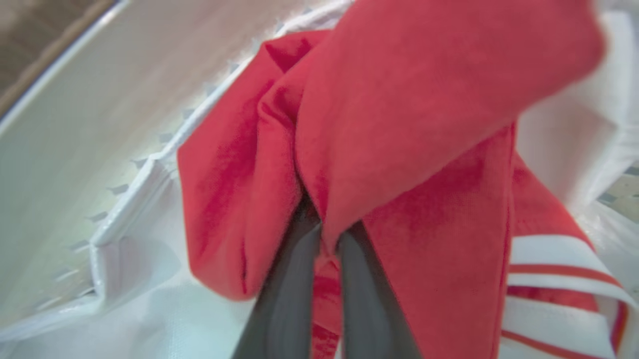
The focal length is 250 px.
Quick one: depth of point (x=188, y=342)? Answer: Point (x=188, y=342) sits about 12.5cm away.
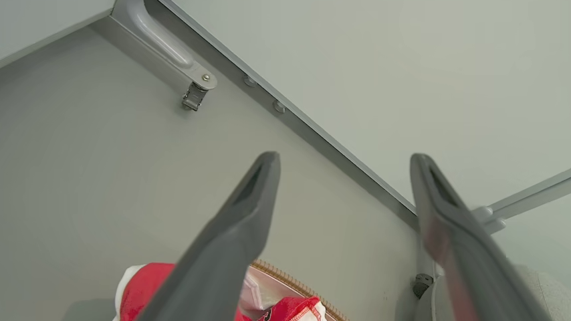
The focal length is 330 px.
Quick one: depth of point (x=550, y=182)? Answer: Point (x=550, y=182) sits about 70.0cm away.
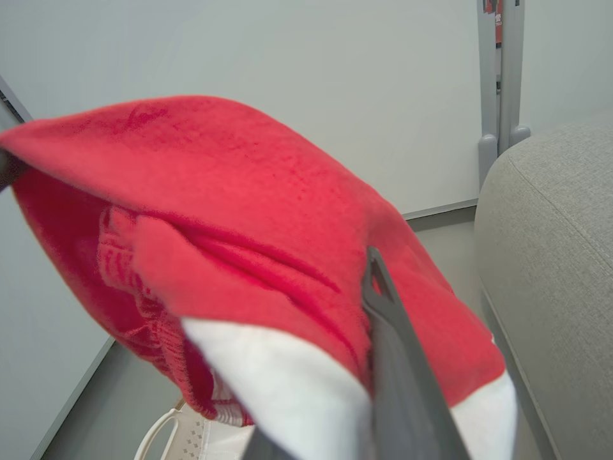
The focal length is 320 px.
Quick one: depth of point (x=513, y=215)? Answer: Point (x=513, y=215) sits about 34.1cm away.
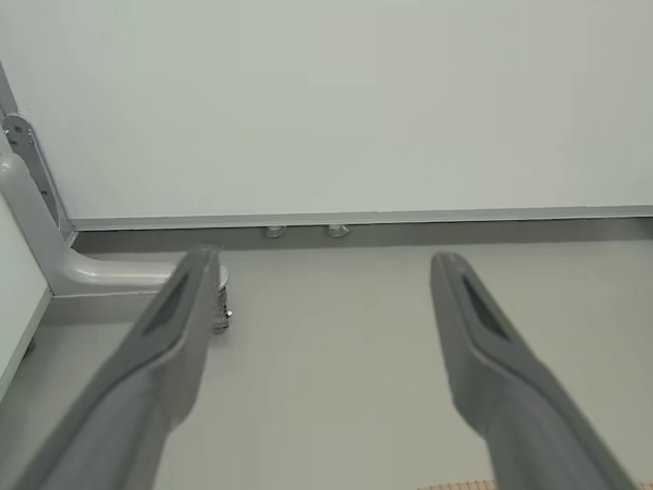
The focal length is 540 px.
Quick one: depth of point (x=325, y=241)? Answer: Point (x=325, y=241) sits about 81.1cm away.
